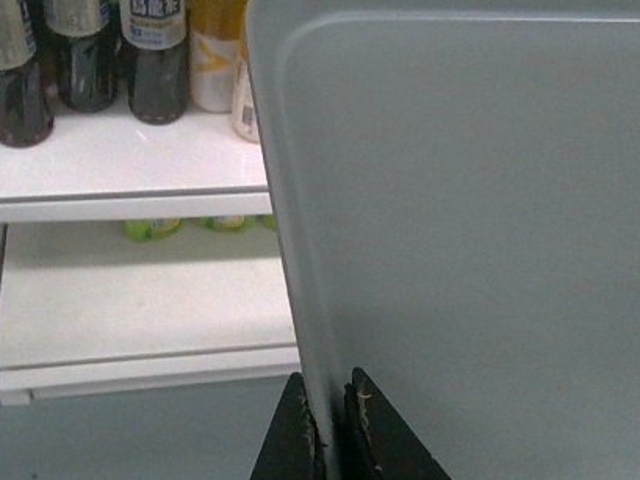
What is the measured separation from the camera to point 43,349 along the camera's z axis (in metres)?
0.790

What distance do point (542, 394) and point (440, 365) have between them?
1.8cm

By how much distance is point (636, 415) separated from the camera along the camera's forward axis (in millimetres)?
111

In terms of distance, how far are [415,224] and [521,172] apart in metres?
0.031

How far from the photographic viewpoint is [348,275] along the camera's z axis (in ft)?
0.380

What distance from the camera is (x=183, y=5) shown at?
1.970 ft

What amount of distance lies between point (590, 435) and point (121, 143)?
632mm

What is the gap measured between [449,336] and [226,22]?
0.566 metres

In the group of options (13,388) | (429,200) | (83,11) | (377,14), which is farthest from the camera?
(13,388)

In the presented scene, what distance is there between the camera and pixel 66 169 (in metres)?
0.636

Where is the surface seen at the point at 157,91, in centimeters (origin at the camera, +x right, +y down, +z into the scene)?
(-17.2, -15.7, 65.7)

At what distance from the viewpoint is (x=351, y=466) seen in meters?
0.087

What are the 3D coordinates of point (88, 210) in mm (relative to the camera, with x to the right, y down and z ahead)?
(-237, -31, 630)

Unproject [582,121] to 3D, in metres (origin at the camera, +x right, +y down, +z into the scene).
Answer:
(0.061, -0.028, 0.154)

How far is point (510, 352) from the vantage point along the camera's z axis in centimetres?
11.3

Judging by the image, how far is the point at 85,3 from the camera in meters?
0.585

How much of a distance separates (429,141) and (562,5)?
0.065 metres

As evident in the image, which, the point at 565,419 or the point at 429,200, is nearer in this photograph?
the point at 565,419

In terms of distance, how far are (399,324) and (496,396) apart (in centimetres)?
2.0

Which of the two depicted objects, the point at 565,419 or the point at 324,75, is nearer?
the point at 565,419

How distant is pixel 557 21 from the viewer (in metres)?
0.172

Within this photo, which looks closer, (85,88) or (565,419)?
(565,419)

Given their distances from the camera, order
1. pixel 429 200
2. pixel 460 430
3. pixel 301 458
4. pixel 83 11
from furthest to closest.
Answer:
pixel 83 11, pixel 429 200, pixel 460 430, pixel 301 458
